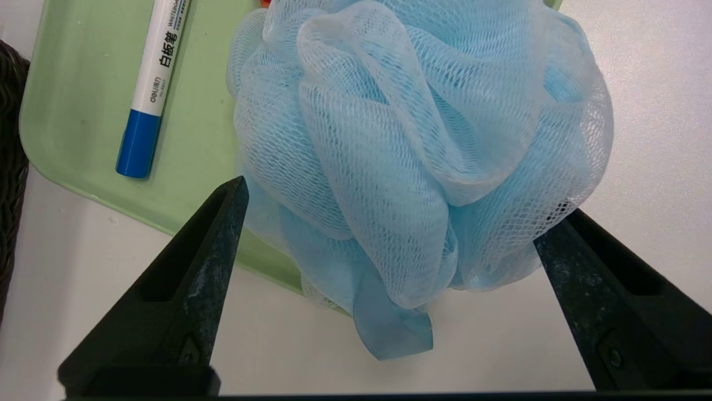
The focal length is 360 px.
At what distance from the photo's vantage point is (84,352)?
0.204 ft

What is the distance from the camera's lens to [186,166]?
0.212 metres

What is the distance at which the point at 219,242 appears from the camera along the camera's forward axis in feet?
0.306

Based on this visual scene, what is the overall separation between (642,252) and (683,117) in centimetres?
6.6

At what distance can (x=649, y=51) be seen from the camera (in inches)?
6.57

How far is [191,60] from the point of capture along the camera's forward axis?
20.5 centimetres

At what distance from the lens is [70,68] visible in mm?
219

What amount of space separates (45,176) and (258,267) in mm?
143

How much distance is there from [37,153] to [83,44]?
7.2 centimetres

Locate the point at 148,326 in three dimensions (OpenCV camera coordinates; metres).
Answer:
(-0.039, 0.023, 0.067)

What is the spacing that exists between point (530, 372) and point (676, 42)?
176 mm

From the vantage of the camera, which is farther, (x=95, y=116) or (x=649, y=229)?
(x=95, y=116)

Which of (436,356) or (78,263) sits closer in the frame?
(436,356)

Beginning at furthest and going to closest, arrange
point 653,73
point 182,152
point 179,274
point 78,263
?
point 78,263 > point 182,152 > point 653,73 > point 179,274

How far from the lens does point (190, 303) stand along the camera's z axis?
0.250 ft

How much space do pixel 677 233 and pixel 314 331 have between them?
19.4cm

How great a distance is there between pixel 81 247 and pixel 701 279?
1.156 feet

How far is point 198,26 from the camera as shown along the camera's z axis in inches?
7.98

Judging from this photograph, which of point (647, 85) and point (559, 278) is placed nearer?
point (559, 278)

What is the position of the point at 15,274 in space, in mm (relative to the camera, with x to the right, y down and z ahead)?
(-233, 49, 244)

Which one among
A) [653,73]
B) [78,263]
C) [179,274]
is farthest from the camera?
[78,263]

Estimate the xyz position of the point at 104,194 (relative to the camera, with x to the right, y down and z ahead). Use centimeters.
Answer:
(-15.4, -0.6, 21.9)

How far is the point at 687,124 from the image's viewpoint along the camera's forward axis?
16.7cm
